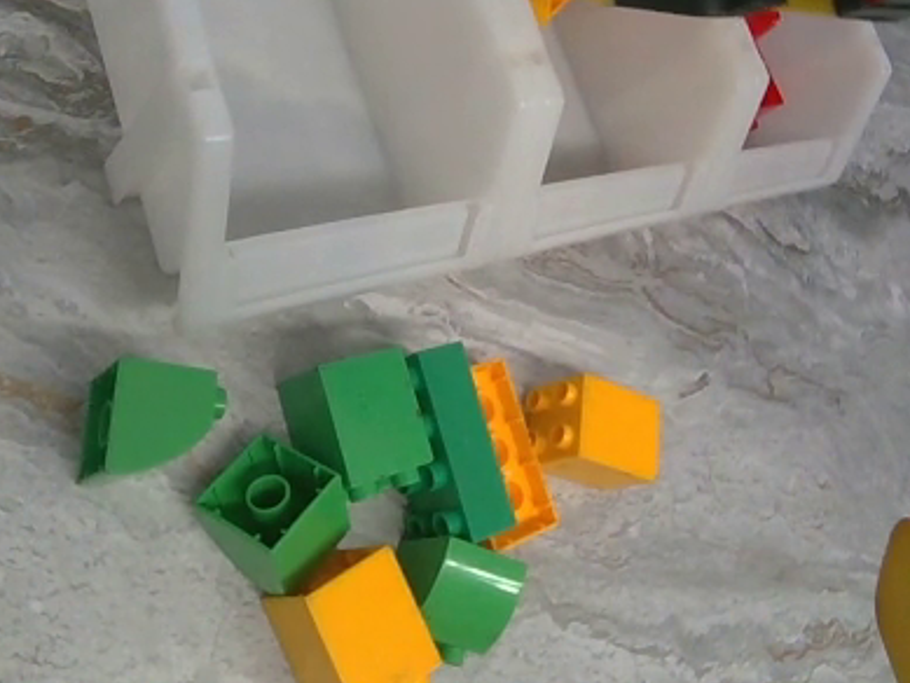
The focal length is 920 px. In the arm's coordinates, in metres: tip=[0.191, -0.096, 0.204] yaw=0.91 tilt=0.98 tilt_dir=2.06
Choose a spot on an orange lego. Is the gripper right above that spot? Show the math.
Orange lego: at (597, 431)
Going straight down, the gripper lands at: (39, 611)
Offset right in the picture ≈ 0.178 m
Offset up in the picture ≈ 0.063 m
Picture right, in the arm's axes = (cos(yaw), sin(yaw)) = (cos(0.91), sin(0.91)) = (0.614, 0.790)
Picture up, in the arm's axes = (-sin(yaw), cos(yaw)) = (-0.790, 0.614)
Move = offset right · picture right + offset up · picture up = 0.178 · (0.614, 0.790) + 0.063 · (-0.790, 0.614) = (0.060, 0.179) m
Target = tip + move = (0.191, -0.096) + (0.060, 0.179) = (0.251, 0.083) m
Length of the move = √(0.060² + 0.179²) = 0.189 m
Lined up (within 0.02 m)? 0.189 ≥ 0.02, so no
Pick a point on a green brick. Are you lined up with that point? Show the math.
Green brick: at (277, 511)
Going straight down, the gripper lands at: (39, 611)
Offset right in the picture ≈ 0.058 m
Offset up in the picture ≈ 0.028 m
Picture right, in the arm's axes = (cos(yaw), sin(yaw)) = (cos(0.91), sin(0.91)) = (0.614, 0.790)
Picture up, in the arm's axes = (-sin(yaw), cos(yaw)) = (-0.790, 0.614)
Move = offset right · picture right + offset up · picture up = 0.058 · (0.614, 0.790) + 0.028 · (-0.790, 0.614) = (0.013, 0.063) m
Target = tip + move = (0.191, -0.096) + (0.013, 0.063) = (0.204, -0.033) m
Length of the move = √(0.013² + 0.063²) = 0.064 m
Lined up (within 0.02 m)? 0.064 ≥ 0.02, so no
